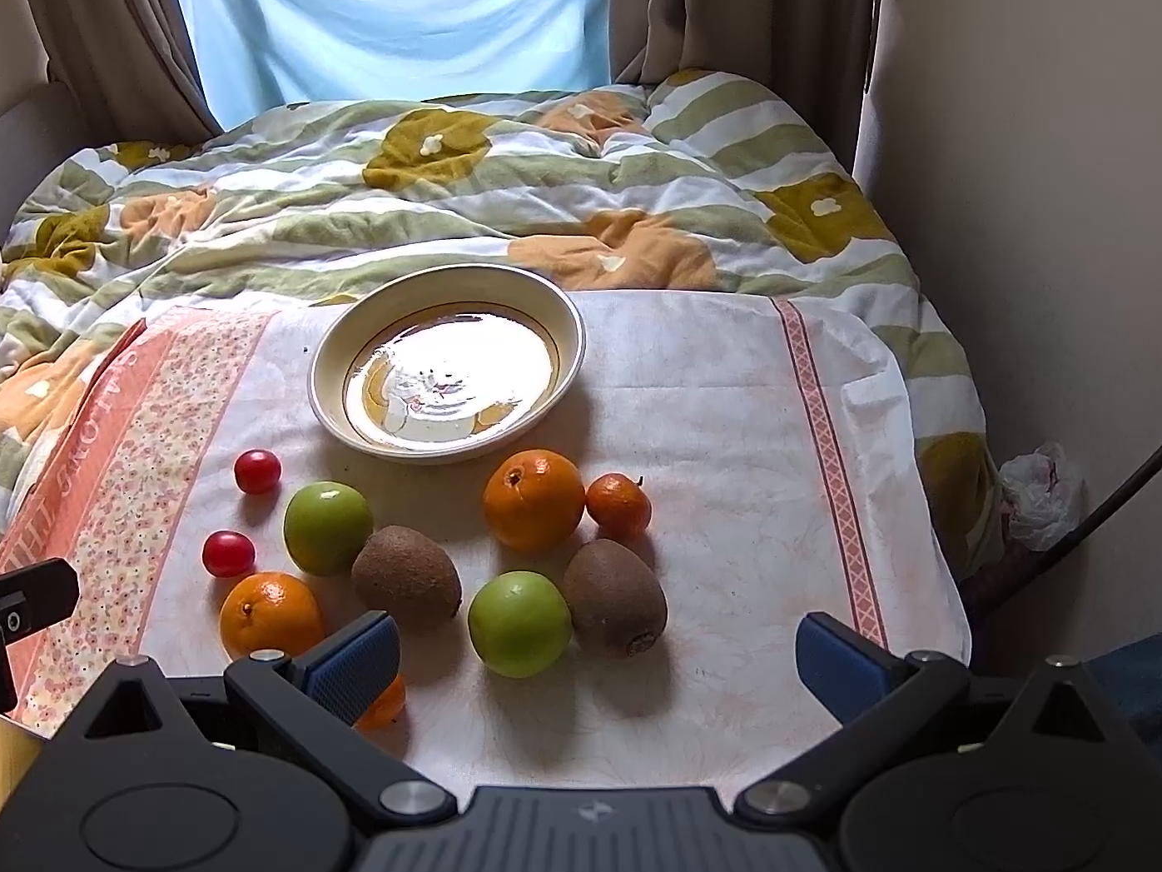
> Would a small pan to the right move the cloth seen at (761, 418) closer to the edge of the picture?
No.
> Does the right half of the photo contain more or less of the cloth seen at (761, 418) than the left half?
More.
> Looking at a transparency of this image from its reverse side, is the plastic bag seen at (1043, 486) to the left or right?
Left.
